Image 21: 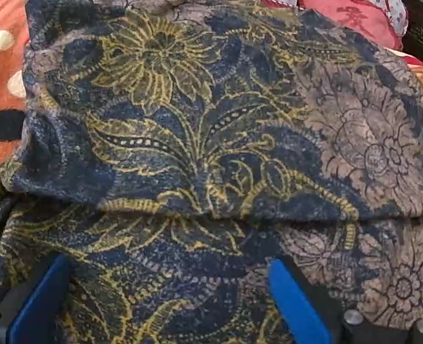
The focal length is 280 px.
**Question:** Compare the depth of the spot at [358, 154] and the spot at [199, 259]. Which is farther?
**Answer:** The spot at [358, 154]

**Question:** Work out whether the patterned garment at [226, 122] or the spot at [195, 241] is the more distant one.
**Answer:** The patterned garment at [226, 122]

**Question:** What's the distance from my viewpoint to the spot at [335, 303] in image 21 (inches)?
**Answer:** 3.2 inches

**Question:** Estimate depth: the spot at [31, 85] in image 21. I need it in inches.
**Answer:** 5.3 inches

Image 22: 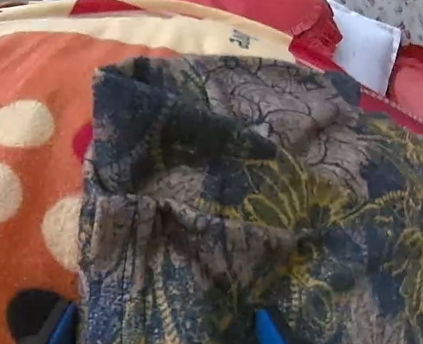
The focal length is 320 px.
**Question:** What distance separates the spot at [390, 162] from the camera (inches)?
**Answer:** 6.6 inches

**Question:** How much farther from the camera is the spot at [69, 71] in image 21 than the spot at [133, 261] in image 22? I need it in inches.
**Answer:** 2.0 inches

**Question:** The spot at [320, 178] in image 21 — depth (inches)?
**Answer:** 6.1 inches

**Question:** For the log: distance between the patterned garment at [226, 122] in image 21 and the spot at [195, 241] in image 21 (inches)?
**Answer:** 3.0 inches

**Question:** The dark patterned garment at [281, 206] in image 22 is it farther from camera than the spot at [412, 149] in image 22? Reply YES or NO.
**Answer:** NO

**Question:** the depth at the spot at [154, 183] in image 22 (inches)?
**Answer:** 4.4 inches

